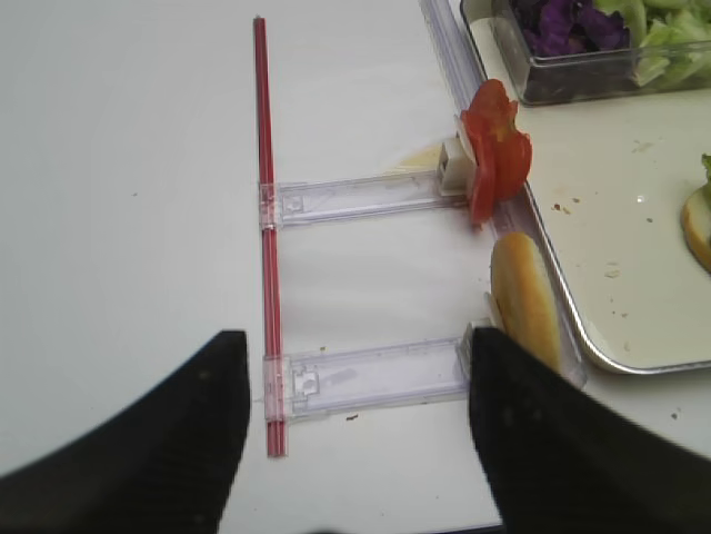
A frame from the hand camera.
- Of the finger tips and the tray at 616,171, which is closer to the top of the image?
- The tray at 616,171 is closer to the top edge than the finger tips.
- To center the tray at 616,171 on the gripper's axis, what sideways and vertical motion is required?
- Move 19.5 centimeters right and 3.1 centimeters down.
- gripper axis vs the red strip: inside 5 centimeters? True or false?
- False
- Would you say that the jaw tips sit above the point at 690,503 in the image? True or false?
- True.
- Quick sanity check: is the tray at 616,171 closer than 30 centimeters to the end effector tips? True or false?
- False
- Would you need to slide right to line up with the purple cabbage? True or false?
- True
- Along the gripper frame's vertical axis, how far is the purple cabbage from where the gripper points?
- I'd say 6.9 centimeters up.
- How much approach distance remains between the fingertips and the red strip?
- About 21.4 centimeters.
